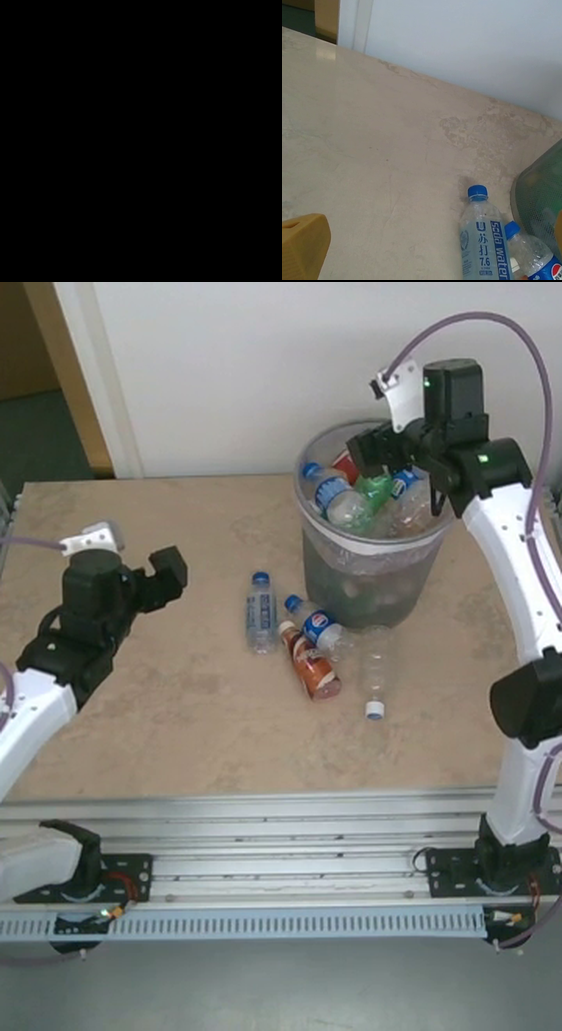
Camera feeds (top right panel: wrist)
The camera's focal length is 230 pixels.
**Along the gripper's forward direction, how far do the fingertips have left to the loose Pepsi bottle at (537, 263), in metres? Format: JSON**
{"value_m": 0.147}

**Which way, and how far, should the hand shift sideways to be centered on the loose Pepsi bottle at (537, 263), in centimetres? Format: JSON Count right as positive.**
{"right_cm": 14.2}

